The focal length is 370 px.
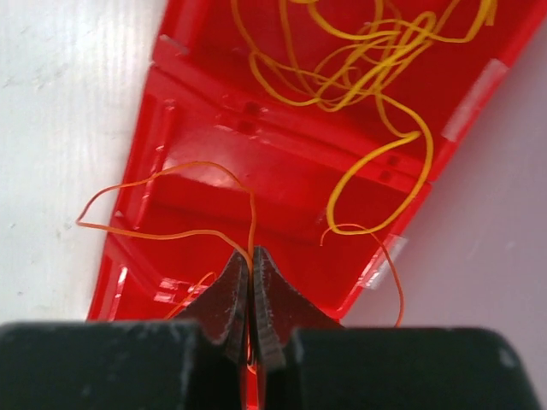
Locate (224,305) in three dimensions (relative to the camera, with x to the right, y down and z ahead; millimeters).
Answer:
(-11, 23, 84)

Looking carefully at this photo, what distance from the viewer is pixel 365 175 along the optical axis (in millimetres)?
215

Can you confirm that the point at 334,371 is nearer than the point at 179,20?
Yes

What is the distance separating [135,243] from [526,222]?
23.0cm

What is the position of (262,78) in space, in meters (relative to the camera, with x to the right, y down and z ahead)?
(-0.006, -0.071, 0.208)

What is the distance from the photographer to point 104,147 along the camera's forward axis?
0.845ft

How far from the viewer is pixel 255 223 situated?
1.005 ft

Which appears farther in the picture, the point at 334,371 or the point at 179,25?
the point at 179,25

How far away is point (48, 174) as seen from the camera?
26.0 cm

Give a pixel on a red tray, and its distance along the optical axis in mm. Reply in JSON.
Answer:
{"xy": [293, 171], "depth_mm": 291}

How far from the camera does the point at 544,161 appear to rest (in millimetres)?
195

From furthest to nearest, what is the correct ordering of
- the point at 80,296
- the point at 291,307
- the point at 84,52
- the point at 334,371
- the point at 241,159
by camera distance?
the point at 80,296, the point at 241,159, the point at 84,52, the point at 291,307, the point at 334,371

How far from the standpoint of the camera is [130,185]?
0.783ft

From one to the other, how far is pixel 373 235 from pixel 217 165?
4.84 inches

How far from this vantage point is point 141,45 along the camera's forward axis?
0.230 metres

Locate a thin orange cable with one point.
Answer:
(173,232)

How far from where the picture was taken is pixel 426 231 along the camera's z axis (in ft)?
0.867

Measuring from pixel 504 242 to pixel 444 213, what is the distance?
0.150 feet

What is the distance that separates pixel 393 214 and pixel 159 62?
0.542 feet
